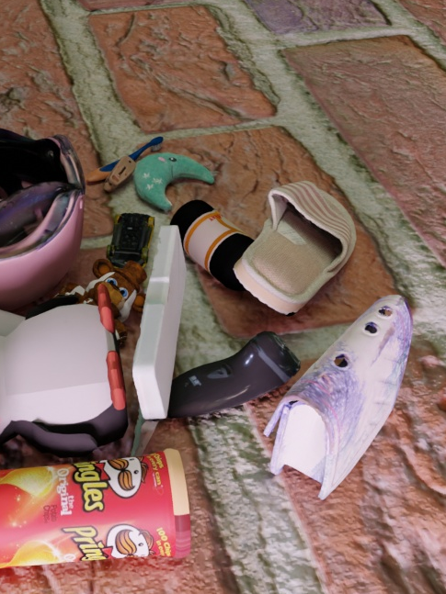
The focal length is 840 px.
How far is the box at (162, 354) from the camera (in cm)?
78.7
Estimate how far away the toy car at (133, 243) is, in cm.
97.8
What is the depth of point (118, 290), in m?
0.848
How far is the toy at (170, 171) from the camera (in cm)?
107.5
